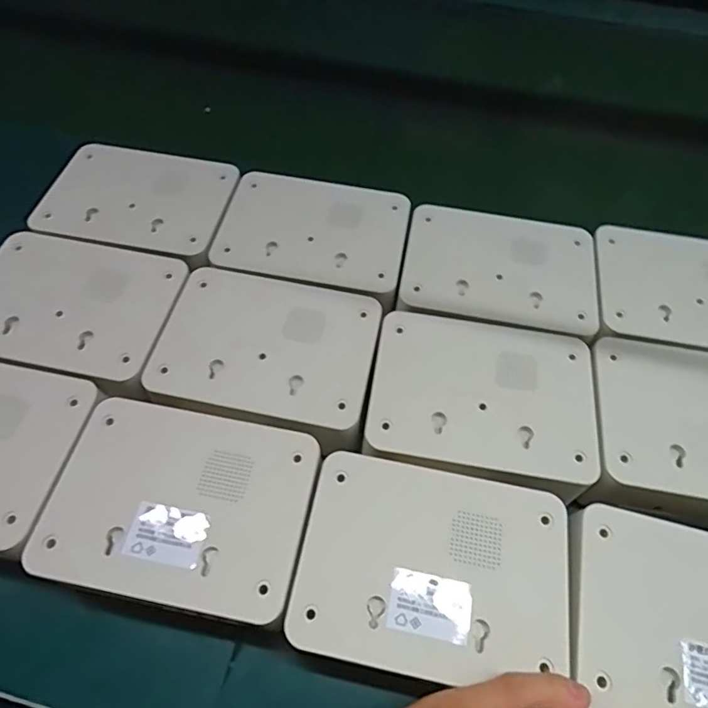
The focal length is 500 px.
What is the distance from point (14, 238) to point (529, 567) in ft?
1.309

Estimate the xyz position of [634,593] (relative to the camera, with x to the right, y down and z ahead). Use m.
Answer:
(0.146, 0.125, 0.262)

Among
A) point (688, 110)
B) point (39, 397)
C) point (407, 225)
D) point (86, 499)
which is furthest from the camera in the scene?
point (688, 110)

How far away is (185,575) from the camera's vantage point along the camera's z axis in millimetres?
259

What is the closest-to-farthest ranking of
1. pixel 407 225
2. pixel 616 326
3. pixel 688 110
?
pixel 616 326 < pixel 407 225 < pixel 688 110

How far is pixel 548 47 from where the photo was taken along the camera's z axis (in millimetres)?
591

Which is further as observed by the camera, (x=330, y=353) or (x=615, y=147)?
(x=615, y=147)

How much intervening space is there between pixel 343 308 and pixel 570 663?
23.5 cm

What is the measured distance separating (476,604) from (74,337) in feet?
0.942

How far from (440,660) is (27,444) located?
25.5 centimetres

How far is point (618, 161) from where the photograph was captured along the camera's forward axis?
26.45 inches

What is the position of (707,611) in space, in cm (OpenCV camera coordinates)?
(18.0, 13.1, 25.6)

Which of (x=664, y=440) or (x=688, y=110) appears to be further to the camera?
(x=688, y=110)

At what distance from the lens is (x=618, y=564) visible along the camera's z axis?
269 mm

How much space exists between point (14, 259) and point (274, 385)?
209mm

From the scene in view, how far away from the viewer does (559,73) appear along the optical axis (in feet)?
2.003

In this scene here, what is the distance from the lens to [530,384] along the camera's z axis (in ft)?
1.051

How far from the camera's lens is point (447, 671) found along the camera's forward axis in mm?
242

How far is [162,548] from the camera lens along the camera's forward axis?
265mm

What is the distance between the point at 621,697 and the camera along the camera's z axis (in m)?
0.237

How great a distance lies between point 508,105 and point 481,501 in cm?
54.8

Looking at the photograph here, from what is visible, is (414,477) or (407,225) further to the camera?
(407,225)

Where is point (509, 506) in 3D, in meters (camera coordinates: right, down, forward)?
(0.087, 0.085, 0.282)
